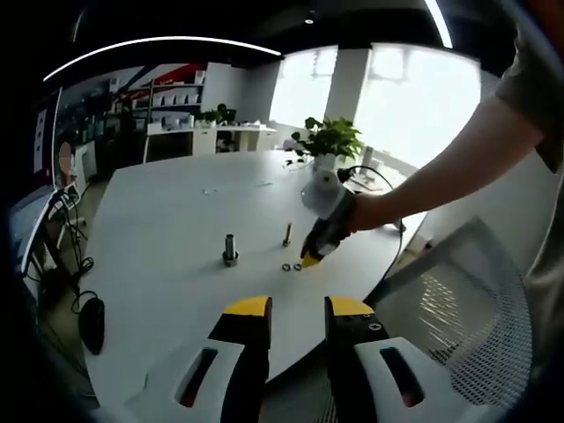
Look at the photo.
Is the camera more than 60 centimetres away from the big stud seen at [230, 248]? No
depth from camera for the point at [258, 200]
Use cm. Use a full sentence. Along the camera's viewing axis, the point at [258, 200] is 63.7 centimetres out.
I want to know how far the washers seen at [287, 266] is from the camera. Use cm. Use a full sentence. The depth of the washers seen at [287, 266] is 39.1 centimetres.
is the camera less than 600 centimetres away from the point at [344, 115] Yes
the point at [292, 73] or the point at [444, 171] nearer to camera
Use a full sentence. Of the point at [292, 73] and the point at [444, 171], the one in front from the camera's view is the point at [444, 171].
Can you tell if the point at [212, 144] is more than 650 centimetres away from the camera? No
is the point at [300, 273] closer than 80 centimetres to the camera Yes
